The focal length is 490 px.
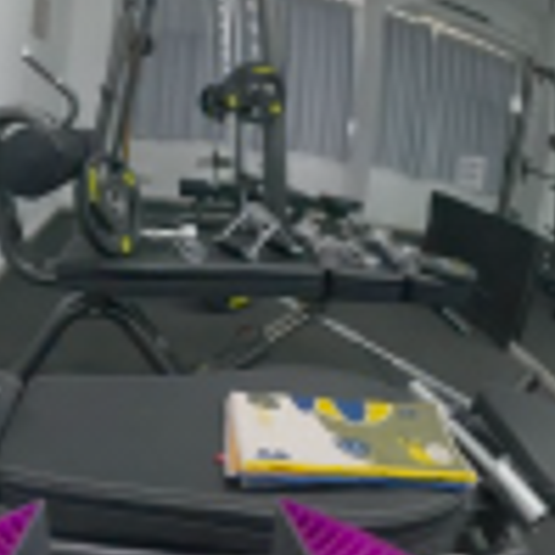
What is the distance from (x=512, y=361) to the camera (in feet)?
8.419

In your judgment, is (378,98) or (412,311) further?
(378,98)

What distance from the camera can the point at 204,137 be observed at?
192.80 inches

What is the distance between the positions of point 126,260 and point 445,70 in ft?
17.924

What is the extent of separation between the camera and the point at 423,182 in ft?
18.572

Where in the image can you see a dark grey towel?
(165, 540)

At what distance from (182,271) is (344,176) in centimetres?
453.3

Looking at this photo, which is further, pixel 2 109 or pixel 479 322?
pixel 479 322

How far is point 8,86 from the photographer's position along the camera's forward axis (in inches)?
89.36

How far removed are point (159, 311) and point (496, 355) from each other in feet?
6.205

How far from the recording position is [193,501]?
0.527 m

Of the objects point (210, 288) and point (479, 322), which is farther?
point (479, 322)

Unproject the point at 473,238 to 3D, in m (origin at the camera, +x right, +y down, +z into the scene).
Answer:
(1.350, -0.284, 3.141)

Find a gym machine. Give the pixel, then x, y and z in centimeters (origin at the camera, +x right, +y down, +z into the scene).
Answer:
(260, 92), at (-4.8, -94.4, 239.2)

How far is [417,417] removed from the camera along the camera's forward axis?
76.4 cm

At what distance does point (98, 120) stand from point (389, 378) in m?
1.909

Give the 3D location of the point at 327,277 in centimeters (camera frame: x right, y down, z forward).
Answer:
(13.5, -0.2, 129.1)

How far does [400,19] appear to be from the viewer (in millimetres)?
5008

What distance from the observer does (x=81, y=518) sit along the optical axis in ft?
1.696
